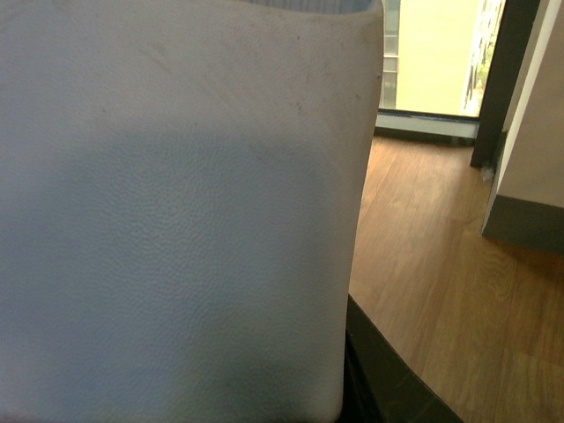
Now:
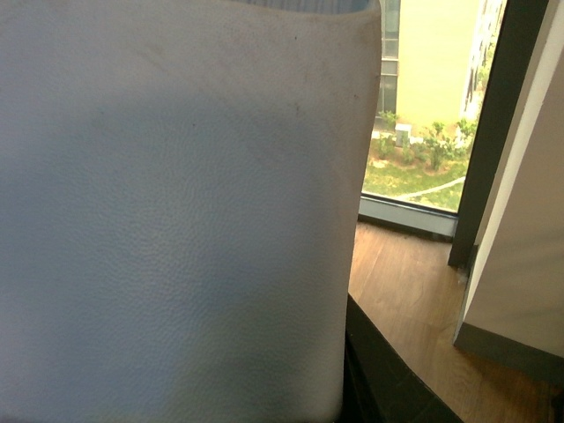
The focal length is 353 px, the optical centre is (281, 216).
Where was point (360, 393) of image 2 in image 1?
on the gripper
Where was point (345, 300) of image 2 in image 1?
on the gripper
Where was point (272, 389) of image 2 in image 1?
on the gripper
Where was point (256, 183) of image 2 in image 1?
[255, 175]
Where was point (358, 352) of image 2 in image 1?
on the gripper
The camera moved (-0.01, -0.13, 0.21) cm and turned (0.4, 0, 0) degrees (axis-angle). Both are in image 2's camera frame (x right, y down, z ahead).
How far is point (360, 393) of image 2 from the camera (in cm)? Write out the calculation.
Match in image 1: it moves with the camera, so can't triangulate
Estimated depth: about 6.2 cm
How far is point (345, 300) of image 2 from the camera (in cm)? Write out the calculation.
Match in image 1: it moves with the camera, so can't triangulate
Estimated depth: about 7.7 cm
